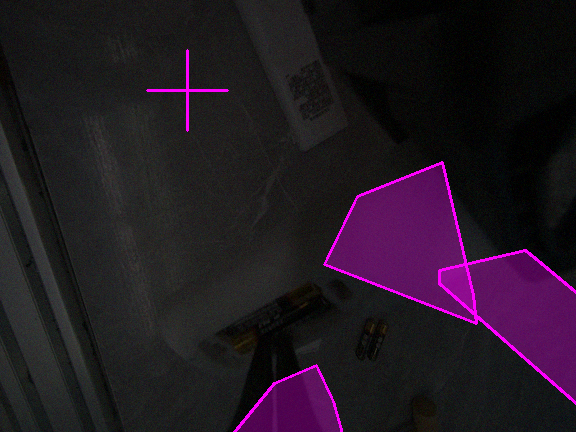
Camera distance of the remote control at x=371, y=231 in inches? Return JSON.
{"estimate_in": 2.7}
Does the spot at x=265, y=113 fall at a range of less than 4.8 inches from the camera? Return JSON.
{"estimate": false}
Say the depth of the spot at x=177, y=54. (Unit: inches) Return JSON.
{"estimate_in": 7.2}
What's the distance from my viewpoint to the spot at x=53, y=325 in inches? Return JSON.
{"estimate_in": 7.6}
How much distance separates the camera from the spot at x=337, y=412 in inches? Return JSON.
{"estimate_in": 11.7}
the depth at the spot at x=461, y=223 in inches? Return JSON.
{"estimate_in": 2.7}
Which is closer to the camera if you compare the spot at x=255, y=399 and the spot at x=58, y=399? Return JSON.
{"estimate": "spot at x=255, y=399"}
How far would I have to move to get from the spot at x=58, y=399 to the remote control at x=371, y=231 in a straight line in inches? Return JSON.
{"estimate_in": 11.7}
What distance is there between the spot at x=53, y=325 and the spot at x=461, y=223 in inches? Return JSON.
{"estimate_in": 11.1}
